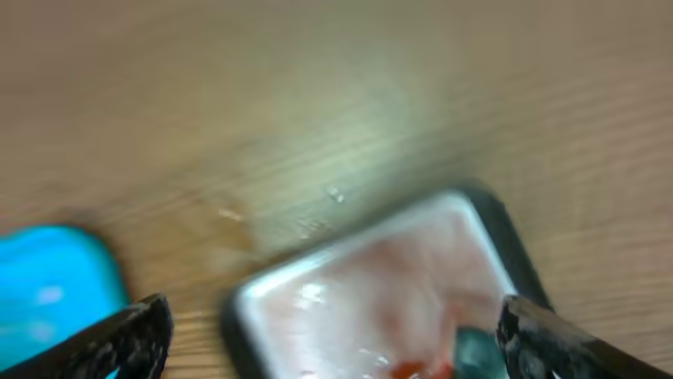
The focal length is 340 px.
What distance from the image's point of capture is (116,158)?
27.5cm

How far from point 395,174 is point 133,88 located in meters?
0.222

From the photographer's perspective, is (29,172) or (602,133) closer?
(602,133)

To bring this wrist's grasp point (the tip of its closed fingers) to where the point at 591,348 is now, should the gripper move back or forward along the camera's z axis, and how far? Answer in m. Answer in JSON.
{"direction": "back", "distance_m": 0.031}

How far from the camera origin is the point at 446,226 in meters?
0.234

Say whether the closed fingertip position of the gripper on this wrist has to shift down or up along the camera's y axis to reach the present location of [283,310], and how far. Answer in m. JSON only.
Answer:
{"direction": "down", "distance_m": 0.054}

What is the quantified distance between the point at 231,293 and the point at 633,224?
28.4 cm

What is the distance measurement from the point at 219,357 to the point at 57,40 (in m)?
0.294

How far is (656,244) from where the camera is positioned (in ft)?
0.743

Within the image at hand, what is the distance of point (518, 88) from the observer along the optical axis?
0.242m

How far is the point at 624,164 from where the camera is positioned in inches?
9.11

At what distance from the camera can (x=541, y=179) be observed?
0.237 meters

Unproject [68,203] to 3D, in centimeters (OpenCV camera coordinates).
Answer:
(-21.8, 1.3, 27.8)

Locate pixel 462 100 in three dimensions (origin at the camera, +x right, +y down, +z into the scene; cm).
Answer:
(9.3, -6.3, 24.6)

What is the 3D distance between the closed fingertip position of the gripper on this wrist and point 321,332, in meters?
0.164

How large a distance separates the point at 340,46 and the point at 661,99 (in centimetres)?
22.6

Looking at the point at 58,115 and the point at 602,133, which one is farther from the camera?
the point at 58,115

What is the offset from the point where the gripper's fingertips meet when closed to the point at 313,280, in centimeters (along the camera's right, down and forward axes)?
(-1.4, 3.2, 15.0)

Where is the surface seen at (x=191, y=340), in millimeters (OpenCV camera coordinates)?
(-109, 117, 261)

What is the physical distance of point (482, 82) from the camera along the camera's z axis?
24.5cm

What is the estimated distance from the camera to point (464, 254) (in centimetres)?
23.3

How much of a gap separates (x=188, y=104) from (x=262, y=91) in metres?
0.061

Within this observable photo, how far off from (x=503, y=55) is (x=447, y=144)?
0.249 feet

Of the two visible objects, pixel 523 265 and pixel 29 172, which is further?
pixel 29 172

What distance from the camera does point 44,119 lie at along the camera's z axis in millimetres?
284
